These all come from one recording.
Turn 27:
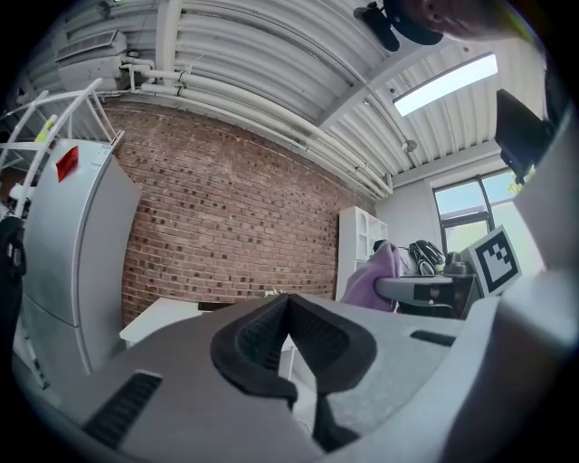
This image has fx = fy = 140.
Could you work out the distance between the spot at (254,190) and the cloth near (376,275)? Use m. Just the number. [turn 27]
1.30
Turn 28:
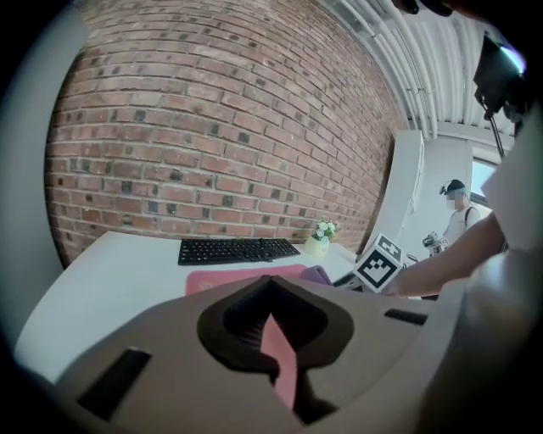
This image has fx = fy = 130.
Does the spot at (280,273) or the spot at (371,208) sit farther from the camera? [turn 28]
spot at (371,208)
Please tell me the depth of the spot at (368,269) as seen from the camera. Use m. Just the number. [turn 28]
0.18
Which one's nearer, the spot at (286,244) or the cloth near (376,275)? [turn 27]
cloth near (376,275)
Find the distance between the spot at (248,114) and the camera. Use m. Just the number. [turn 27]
1.10
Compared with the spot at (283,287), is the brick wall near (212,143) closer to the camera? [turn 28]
no
